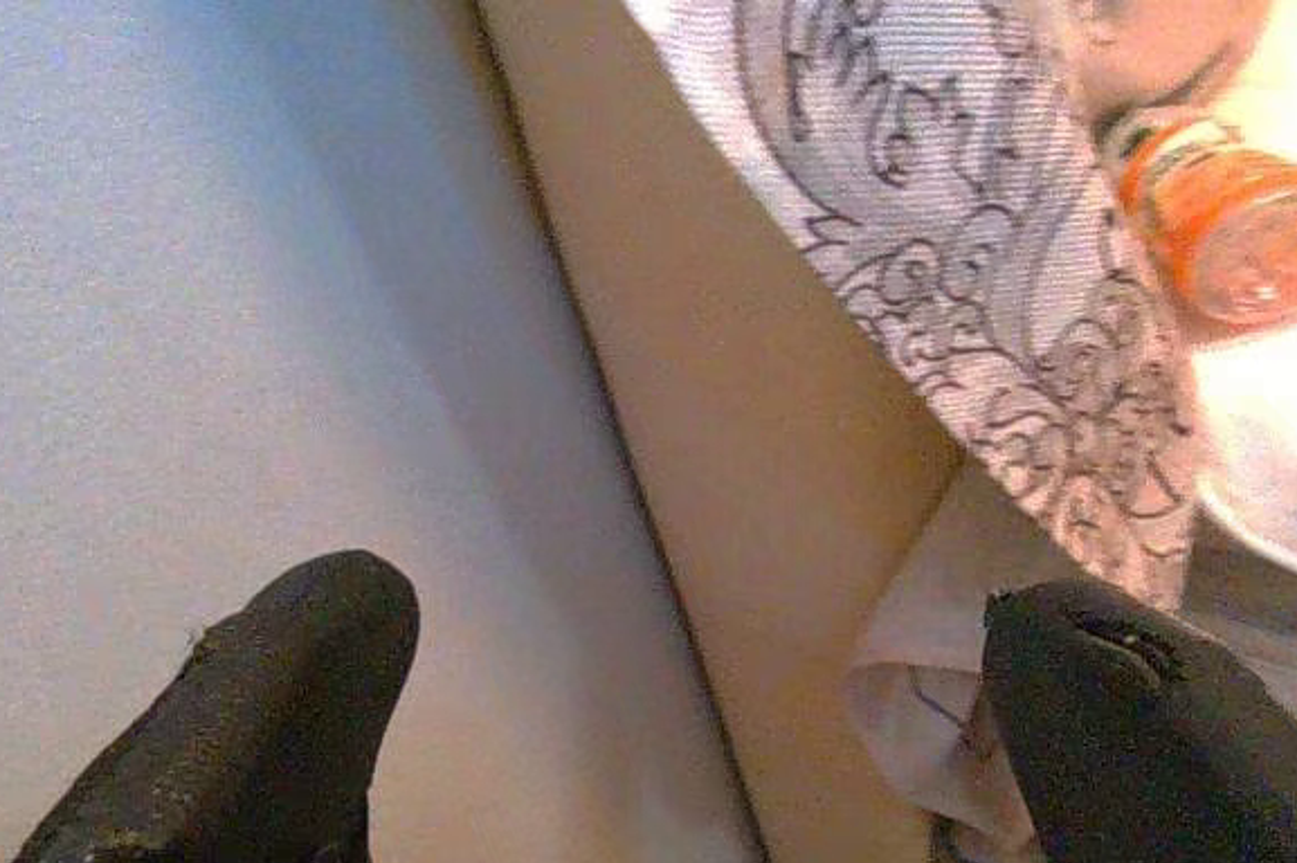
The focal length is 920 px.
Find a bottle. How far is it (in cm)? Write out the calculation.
Position in the image: (1237, 219)
Opposite edges: (1174, 288), (1250, 148)
Size in the image = √((1250 − 1174)² + (288 − 148)²) = 159 px
True size ≈ 6.2 cm
Depth = focal length × true size ÷ size in the image = 920 × 6.2 ÷ 159 = 35.9 cm
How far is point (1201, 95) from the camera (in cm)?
48.8
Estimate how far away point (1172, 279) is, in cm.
35.4
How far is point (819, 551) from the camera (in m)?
0.402
